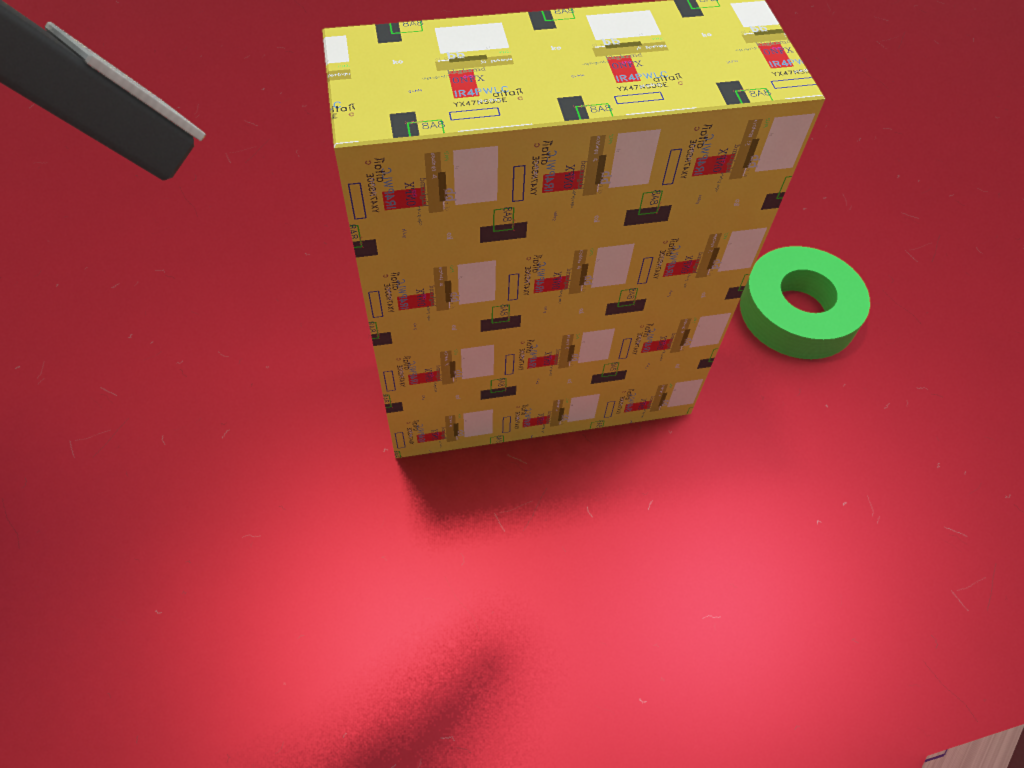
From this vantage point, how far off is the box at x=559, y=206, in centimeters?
27.7
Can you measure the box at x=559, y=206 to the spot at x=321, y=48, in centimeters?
39.5
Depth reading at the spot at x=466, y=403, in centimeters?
37.4
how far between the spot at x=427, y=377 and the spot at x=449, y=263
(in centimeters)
7.3
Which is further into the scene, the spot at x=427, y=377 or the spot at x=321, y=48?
spot at x=321, y=48
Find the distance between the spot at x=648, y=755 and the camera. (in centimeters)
33.4
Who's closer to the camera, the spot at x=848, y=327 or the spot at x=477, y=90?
spot at x=477, y=90
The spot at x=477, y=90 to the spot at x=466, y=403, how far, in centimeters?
15.8
